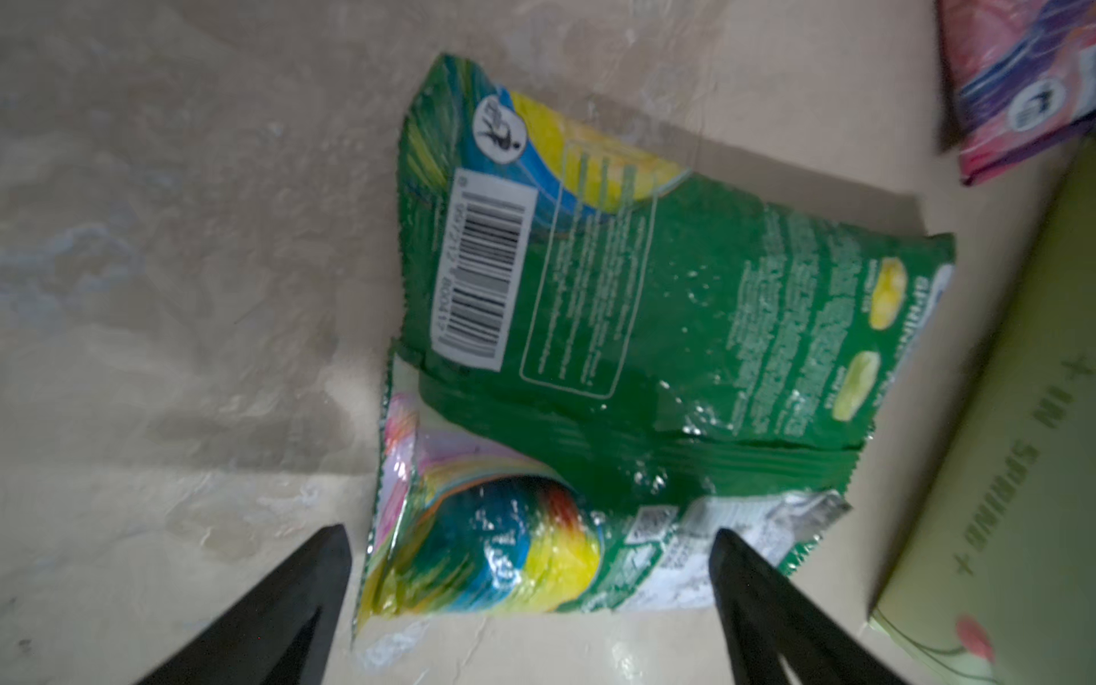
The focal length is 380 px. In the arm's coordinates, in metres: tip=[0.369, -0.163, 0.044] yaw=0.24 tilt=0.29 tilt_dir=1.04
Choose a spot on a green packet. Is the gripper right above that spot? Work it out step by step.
Green packet: pixel (656, 338)
Where the gripper would land: (523, 552)
Gap right in the image ≈ 0.029 m
Gap up in the image ≈ 0.050 m
Image right, in the arm's axes = (cos(yaw), sin(yaw)) = (cos(0.24), sin(0.24)) = (0.971, 0.238)
Image up, in the arm's axes = (-sin(yaw), cos(yaw)) = (-0.238, 0.971)
Move = gap right × image right + gap up × image up = 0.029 × (0.971, 0.238) + 0.050 × (-0.238, 0.971) = (0.016, 0.055) m
Goal = tip + move = (0.369, -0.163) + (0.016, 0.055) = (0.385, -0.108) m
Length of the move = √(0.016² + 0.055²) = 0.057 m
Lined up (within 0.02 m)? 0.057 ≥ 0.02, so no
